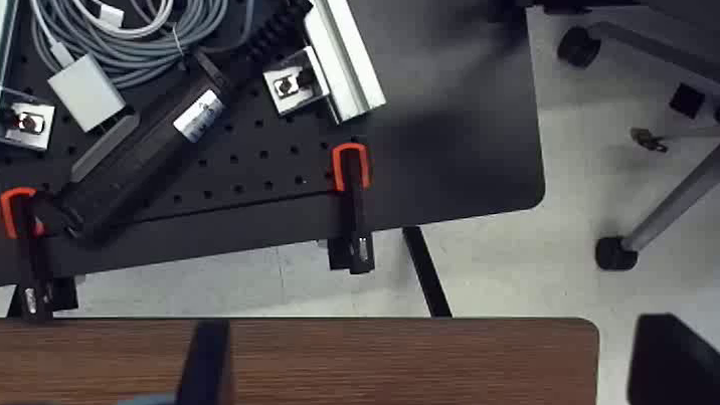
[INFO] farther object (the surface at column 239, row 40 | the surface at column 379, row 256): the surface at column 379, row 256
[INFO] camera-nearest of the surface at column 450, row 133 and the surface at column 545, row 222: the surface at column 450, row 133
[INFO] estimated 3D distance, the surface at column 450, row 133 to the surface at column 34, row 24: 346 millimeters
[INFO] the surface at column 690, row 323 observed depth: 1440 millimeters
